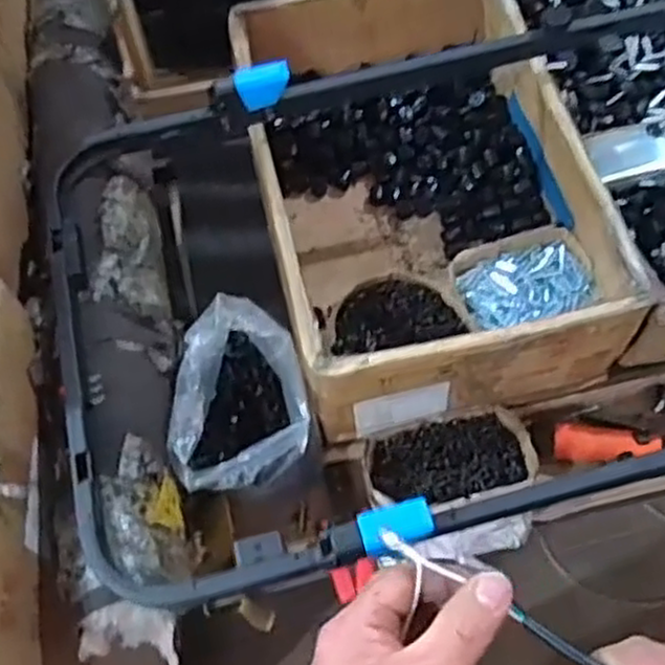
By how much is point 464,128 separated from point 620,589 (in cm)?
89.9

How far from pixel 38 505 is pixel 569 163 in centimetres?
65.4

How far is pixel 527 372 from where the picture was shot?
0.800 metres

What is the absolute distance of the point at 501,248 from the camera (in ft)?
2.995

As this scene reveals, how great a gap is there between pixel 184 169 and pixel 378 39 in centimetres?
31.6

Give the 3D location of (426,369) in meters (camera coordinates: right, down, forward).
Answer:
(0.091, 0.035, 0.746)

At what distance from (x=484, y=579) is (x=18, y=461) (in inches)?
17.49

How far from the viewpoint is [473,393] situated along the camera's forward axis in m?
0.825

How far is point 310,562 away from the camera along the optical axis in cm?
60.2

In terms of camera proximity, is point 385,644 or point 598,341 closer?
point 385,644

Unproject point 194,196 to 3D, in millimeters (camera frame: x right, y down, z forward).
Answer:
(-190, -187, 1074)

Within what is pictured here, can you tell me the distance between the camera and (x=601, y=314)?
29.06 inches

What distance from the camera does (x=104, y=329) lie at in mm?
748

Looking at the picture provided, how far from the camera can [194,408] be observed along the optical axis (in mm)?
751

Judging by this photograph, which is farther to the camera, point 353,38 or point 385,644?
point 353,38

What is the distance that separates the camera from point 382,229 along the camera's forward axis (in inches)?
39.56

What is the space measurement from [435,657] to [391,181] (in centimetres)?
73.1

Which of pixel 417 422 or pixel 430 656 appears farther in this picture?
pixel 417 422

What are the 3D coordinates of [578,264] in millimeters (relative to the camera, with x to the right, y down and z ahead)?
(276, -76, 867)

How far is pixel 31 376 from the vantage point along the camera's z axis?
0.724 m

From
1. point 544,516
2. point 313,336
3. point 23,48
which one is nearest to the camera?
point 313,336

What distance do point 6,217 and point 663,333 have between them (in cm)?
70.0

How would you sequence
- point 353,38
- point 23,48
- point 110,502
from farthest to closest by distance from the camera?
point 353,38 > point 23,48 > point 110,502
